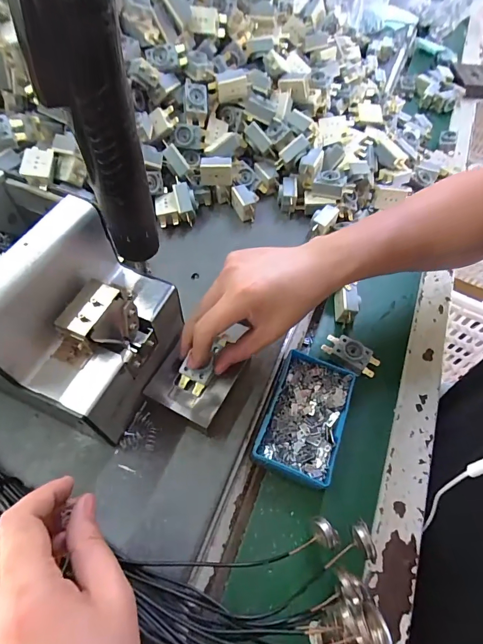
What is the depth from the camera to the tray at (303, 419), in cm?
35.7
